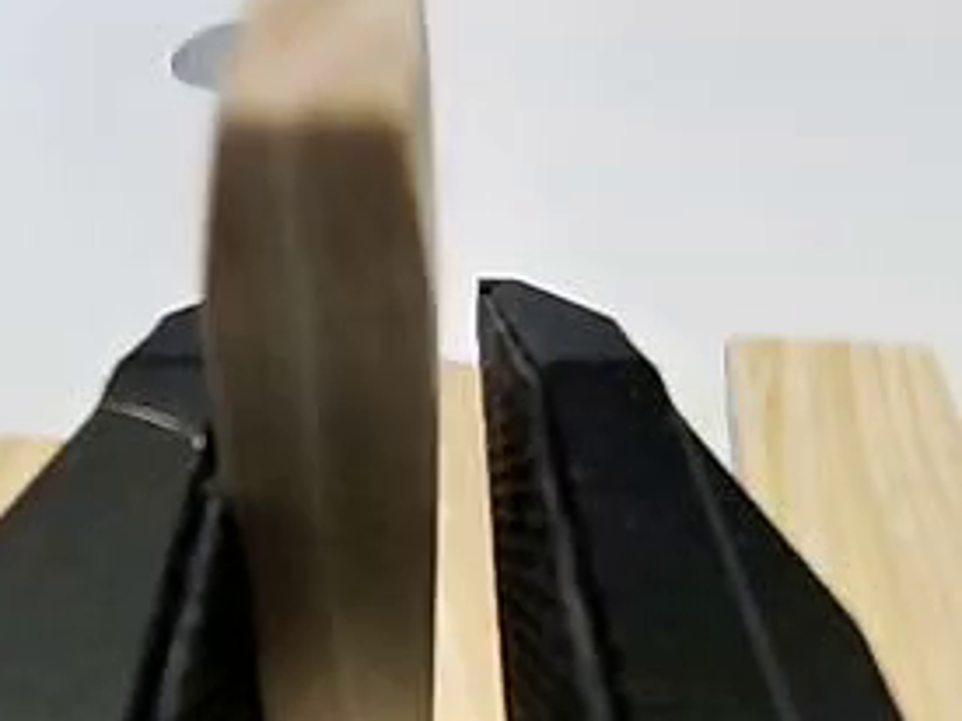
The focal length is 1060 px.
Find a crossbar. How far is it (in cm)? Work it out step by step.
Pixel: (330, 232)
Edges: (218, 455), (439, 455)
Apparent span = 439 - 218 = 221 px
Actual span ≈ 1.4 cm
Distance from the camera = focal length * actual span / apparent span = 1060 * 1.4 / 221 = 6.7 cm
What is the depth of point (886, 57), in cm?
31.5
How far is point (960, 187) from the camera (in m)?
0.26
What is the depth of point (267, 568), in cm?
7.0
